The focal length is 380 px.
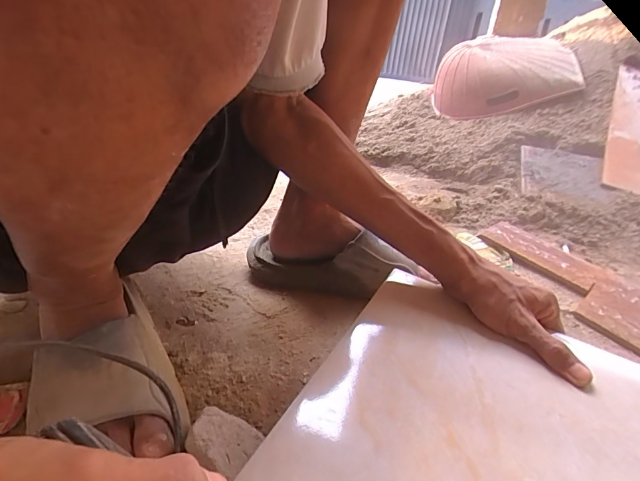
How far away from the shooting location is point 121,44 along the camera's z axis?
0.425ft

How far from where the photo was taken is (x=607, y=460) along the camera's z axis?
28.2 cm

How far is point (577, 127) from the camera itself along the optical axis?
0.948m

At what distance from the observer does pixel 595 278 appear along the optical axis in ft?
2.069

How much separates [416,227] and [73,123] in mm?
324

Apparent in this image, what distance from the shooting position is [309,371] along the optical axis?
437 mm

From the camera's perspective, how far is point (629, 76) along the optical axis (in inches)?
41.36

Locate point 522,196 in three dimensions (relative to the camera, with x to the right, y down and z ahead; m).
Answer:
(0.428, -0.092, 0.809)

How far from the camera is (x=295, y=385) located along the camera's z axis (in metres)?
0.422

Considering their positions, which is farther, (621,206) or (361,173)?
(621,206)

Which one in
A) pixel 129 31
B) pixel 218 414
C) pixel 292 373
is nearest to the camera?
pixel 129 31

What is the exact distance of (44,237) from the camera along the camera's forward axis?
0.221m

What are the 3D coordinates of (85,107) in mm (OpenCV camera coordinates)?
(-88, -50, 144)

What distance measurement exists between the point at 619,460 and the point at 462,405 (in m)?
0.111

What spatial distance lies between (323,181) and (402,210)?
0.089m

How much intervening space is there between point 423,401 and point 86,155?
0.289 metres

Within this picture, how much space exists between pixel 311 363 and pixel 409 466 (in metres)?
0.194

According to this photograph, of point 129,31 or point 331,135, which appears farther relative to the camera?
point 331,135

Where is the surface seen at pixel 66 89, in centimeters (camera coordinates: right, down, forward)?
(-9.2, -5.5, 13.9)

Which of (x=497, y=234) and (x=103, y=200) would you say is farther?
(x=497, y=234)

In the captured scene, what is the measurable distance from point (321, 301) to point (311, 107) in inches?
10.23

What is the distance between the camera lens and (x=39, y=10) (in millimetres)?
122

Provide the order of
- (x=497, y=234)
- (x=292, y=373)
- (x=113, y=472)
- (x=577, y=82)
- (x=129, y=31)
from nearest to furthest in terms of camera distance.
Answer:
(x=129, y=31) < (x=113, y=472) < (x=292, y=373) < (x=497, y=234) < (x=577, y=82)
